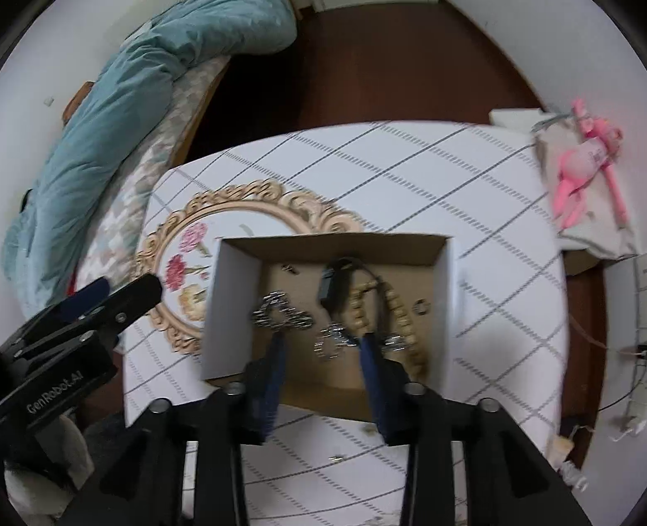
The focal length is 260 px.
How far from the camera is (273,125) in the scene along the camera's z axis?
91.4 centimetres

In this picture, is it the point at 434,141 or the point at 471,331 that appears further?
the point at 434,141

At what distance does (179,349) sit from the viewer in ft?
0.865

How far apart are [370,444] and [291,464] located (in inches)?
3.35

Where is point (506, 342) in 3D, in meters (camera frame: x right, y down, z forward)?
(0.159, 0.067, 0.172)

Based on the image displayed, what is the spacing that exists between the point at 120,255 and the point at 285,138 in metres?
0.339

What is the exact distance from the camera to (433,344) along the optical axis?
0.179 m

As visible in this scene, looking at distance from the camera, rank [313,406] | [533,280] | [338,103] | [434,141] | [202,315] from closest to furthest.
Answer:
1. [313,406]
2. [533,280]
3. [434,141]
4. [202,315]
5. [338,103]

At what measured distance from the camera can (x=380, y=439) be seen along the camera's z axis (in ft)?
0.600

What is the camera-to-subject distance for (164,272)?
299mm

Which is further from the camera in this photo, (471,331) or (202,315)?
(202,315)

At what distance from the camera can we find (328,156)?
26.5 cm

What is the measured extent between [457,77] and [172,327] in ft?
4.002

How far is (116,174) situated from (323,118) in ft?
2.401

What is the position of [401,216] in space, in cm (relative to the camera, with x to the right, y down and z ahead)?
(7.2, -4.3, 22.7)

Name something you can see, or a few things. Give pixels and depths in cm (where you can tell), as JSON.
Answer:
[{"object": "cardboard box", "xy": [449, 300], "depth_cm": 13.8}, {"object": "silver chain", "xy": [332, 343]}, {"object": "tangled bead necklace", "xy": [402, 321]}, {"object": "worktop", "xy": [491, 192], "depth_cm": 20.6}]

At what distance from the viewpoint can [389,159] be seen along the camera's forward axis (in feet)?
0.803

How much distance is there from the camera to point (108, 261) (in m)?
0.331
